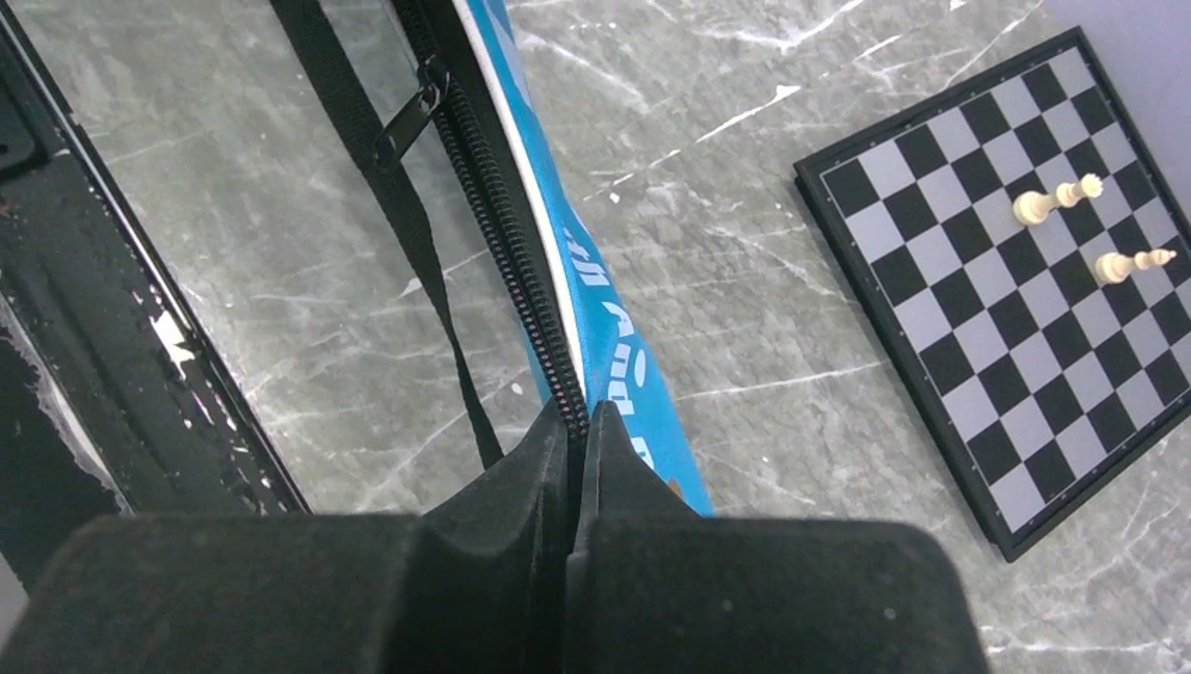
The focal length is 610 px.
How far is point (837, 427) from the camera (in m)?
0.425
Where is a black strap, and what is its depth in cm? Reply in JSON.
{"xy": [316, 31], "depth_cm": 37.4}
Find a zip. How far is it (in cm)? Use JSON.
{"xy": [440, 104], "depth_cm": 13.5}
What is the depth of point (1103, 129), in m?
0.499
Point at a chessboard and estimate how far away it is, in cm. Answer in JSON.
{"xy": [1040, 354], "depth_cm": 45.0}
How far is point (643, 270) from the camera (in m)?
0.408
